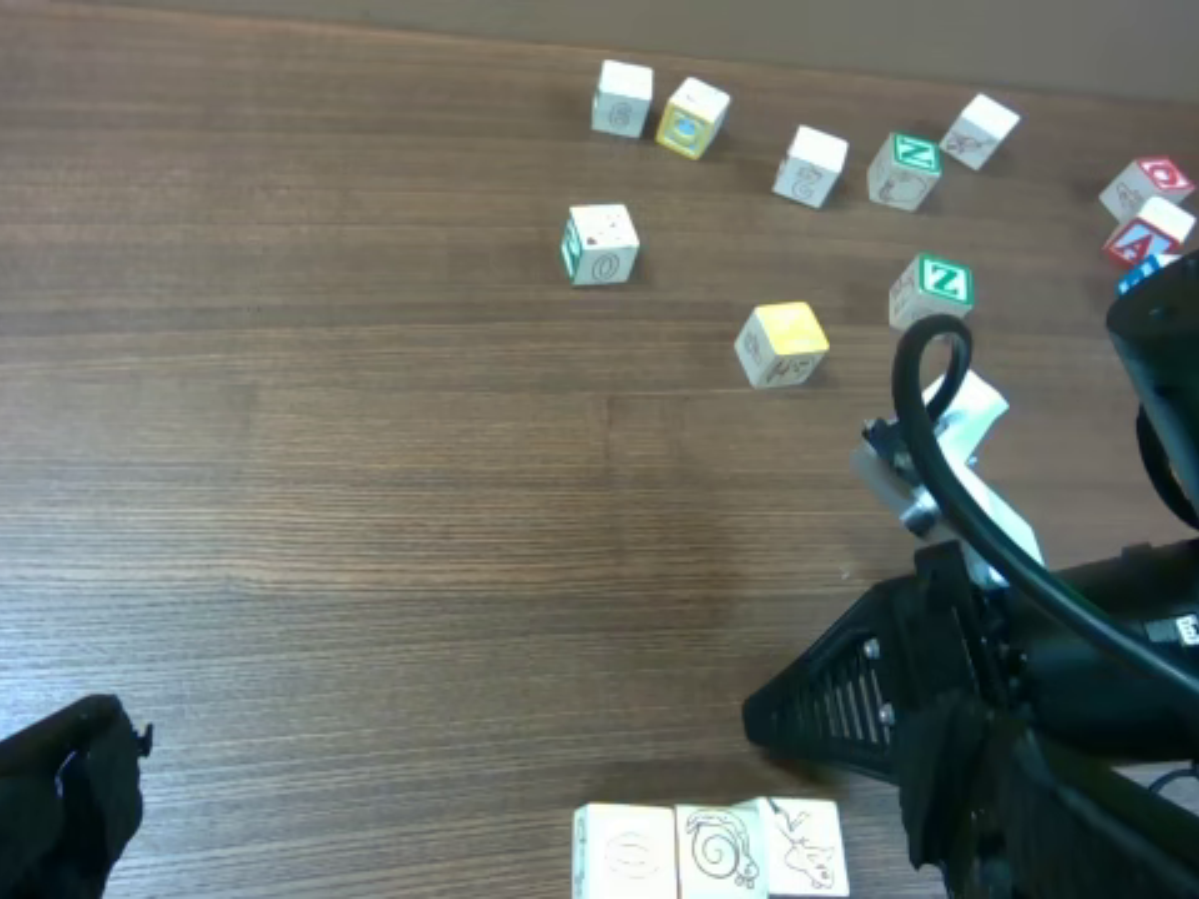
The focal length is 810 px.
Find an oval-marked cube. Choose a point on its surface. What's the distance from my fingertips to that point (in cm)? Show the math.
Where the fingertips would meet: pixel (524, 739), depth ≈ 9.5 cm
Oval-marked cube: pixel (783, 345), depth ≈ 39.0 cm
Forward = object depth − fingertip depth = 39.0 − 9.5 = 29.5 cm
Right of the fingertips ≈ 12.1 cm
Down from the fingertips ≈ -8.5 cm
Total distance = √(forward² + right² + down²) = √(29.5² + 12.1² + (-8.5)²) = 33.0 cm
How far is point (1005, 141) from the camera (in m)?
0.55
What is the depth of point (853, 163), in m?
0.52
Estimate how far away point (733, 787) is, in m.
0.31
